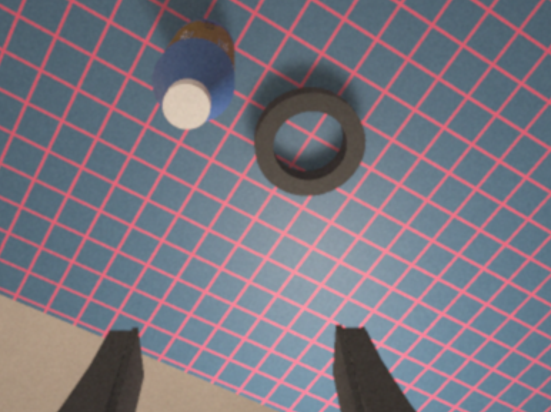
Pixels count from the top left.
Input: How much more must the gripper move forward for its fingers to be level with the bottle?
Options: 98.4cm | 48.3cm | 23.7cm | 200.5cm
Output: 23.7cm
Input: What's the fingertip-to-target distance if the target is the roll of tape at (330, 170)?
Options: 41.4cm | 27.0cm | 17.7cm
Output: 41.4cm
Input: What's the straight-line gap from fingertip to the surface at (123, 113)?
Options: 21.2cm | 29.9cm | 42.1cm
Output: 42.1cm
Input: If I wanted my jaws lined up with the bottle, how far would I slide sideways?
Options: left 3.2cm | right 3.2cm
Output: left 3.2cm
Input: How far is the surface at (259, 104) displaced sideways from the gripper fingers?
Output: Right 1.7cm.
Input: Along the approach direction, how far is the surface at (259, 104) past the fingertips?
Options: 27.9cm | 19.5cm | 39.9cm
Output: 39.9cm
